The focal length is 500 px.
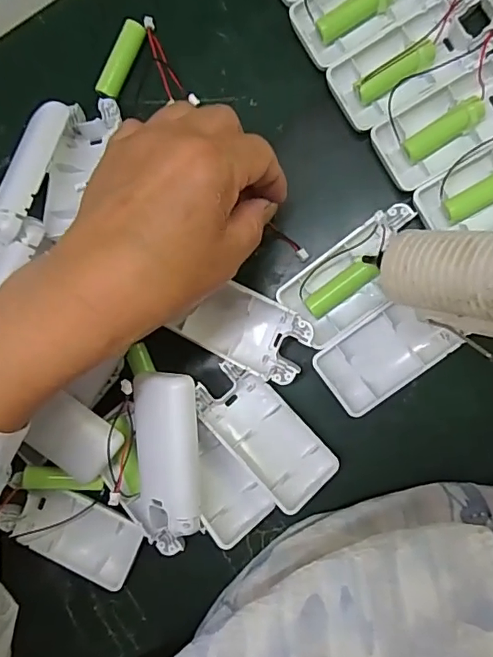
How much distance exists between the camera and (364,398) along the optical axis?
303mm

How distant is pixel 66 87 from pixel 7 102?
46 mm

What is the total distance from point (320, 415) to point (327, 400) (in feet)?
0.04

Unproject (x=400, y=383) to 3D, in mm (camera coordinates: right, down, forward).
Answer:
(92, 33, 300)

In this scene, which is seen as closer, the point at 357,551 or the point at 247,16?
the point at 357,551

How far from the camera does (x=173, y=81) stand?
32.3 cm

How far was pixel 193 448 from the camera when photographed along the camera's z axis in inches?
11.23

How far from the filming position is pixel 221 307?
0.32 m

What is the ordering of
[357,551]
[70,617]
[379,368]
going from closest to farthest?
1. [357,551]
2. [379,368]
3. [70,617]

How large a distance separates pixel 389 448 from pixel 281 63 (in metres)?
0.25

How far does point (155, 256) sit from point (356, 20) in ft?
0.70

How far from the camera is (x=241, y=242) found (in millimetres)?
243

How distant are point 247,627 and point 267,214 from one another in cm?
19.1

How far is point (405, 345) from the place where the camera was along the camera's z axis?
0.30 metres

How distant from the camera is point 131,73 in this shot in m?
0.33

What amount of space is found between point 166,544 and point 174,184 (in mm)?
225

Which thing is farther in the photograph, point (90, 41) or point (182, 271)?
point (90, 41)

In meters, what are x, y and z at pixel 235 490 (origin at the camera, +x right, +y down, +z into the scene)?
(-0.007, 0.102, 0.317)

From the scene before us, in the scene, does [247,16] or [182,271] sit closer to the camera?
[182,271]

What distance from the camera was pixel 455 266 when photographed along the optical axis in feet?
0.74

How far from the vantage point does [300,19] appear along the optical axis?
0.30 metres

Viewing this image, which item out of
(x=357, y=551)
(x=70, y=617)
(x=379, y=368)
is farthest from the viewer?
(x=70, y=617)

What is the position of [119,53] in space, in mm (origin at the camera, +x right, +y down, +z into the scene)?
(-82, -177, 323)
